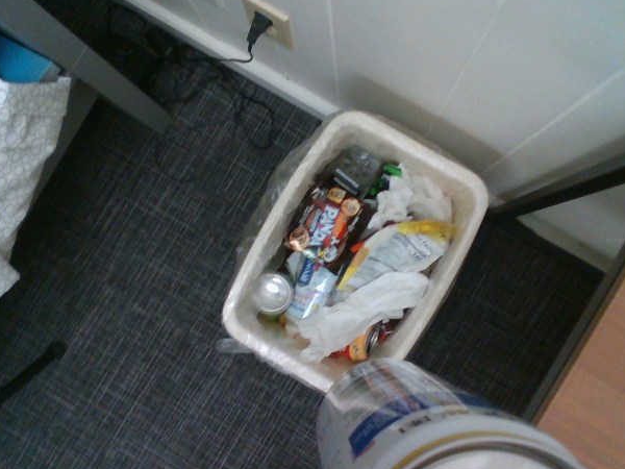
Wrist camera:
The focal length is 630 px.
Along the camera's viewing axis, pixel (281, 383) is 107.3 centimetres out.
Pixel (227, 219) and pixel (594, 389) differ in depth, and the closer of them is pixel (594, 389).
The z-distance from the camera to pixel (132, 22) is 113.2 centimetres.
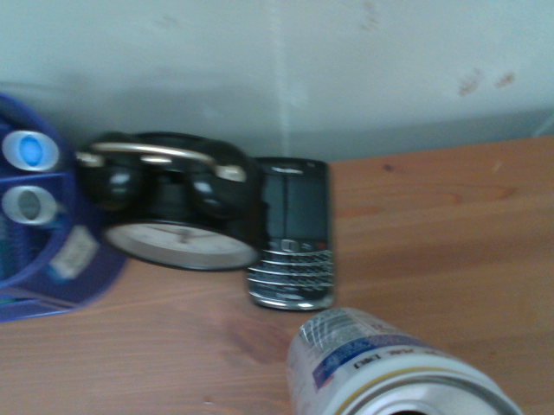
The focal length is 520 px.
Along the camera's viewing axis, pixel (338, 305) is 36.4 centimetres out.
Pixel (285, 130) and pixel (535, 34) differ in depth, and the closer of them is pixel (535, 34).
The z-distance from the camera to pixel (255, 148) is 44.4 centimetres.
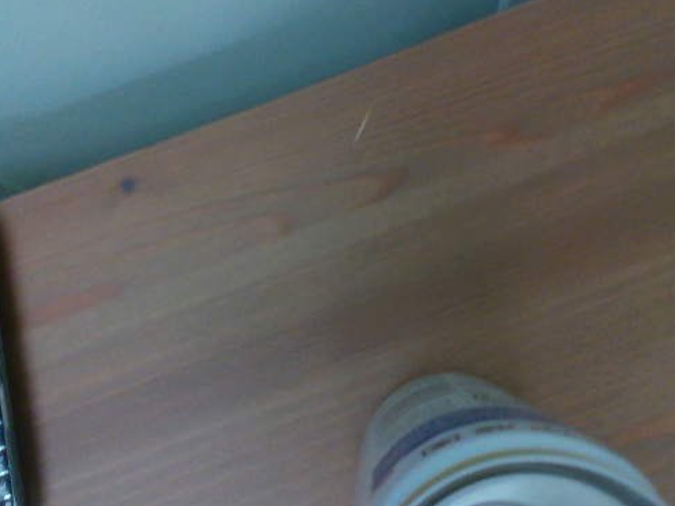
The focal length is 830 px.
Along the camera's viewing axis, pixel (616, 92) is 27.3 centimetres out.
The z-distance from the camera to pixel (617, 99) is 27.3 centimetres.
